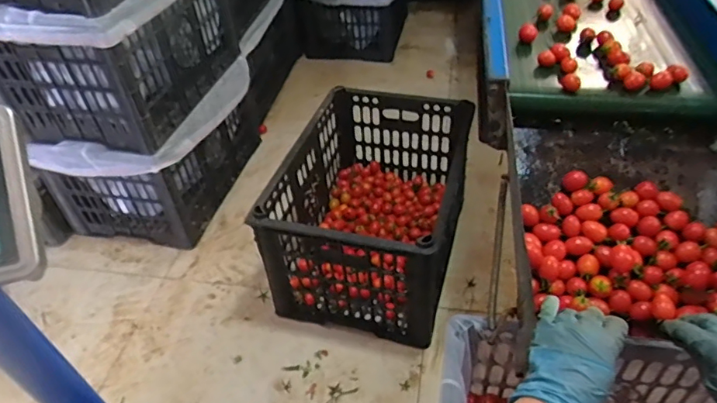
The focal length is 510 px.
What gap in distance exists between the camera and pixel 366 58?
186.8 centimetres

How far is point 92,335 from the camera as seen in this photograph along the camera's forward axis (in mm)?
1052

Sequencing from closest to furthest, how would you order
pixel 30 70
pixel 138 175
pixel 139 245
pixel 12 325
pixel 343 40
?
pixel 12 325
pixel 30 70
pixel 138 175
pixel 139 245
pixel 343 40

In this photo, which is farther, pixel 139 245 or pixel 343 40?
pixel 343 40

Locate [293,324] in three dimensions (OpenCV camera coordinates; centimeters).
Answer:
(-13.3, 25.3, 103.8)

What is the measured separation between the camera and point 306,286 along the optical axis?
1.02 m

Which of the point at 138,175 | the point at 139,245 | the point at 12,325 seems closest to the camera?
the point at 12,325

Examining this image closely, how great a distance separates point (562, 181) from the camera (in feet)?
2.22

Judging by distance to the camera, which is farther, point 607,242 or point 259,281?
point 259,281

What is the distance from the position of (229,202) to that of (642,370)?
3.278 feet

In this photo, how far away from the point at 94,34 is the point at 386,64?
114.4cm

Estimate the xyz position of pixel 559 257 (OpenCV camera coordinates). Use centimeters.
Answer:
(24.6, 6.9, 61.3)

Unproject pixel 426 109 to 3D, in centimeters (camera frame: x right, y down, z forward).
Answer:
(15.6, -21.0, 116.0)

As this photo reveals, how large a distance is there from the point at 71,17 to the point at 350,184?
0.66 meters

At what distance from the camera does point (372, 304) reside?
3.295 ft

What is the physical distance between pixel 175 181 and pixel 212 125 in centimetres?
18.2

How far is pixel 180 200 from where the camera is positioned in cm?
116.8

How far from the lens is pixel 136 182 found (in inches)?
44.28

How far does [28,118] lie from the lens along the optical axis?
3.500ft

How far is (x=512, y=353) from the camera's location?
70.4 cm

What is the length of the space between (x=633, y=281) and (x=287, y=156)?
67.6 cm

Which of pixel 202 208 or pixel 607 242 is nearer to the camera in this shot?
pixel 607 242

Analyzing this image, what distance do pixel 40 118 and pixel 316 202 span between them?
0.59 meters
